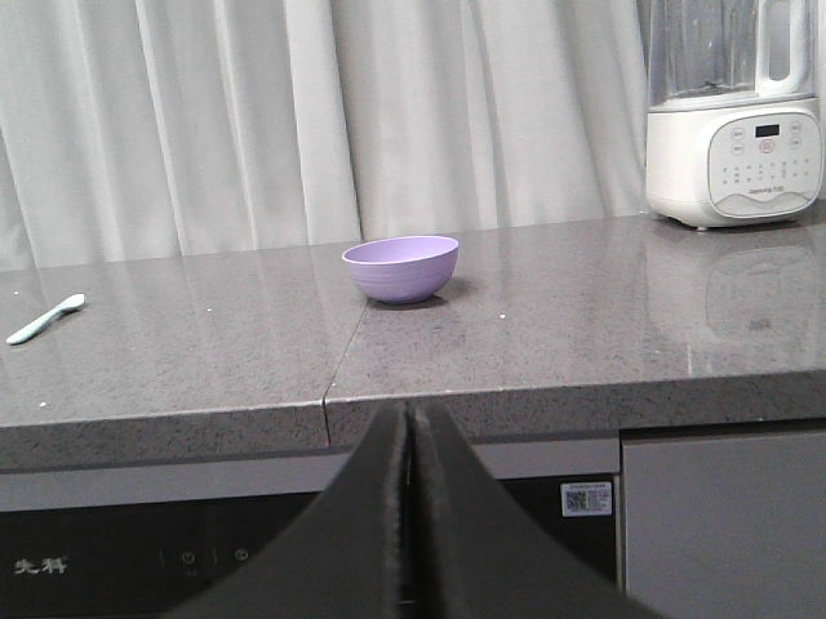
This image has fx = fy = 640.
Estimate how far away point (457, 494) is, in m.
0.084
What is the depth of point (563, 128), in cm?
104.5
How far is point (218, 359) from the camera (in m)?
0.611
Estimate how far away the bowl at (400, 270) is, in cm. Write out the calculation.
Physical size ≈ 11.4 cm
Endpoints: (350, 275), (454, 265)
Size in pixels = √((454 - 350)² + (275 - 265)²) = 104 px
Depth = focal length × physical size / size in pixels = 640 × 11.4 / 104 = 70.2 cm
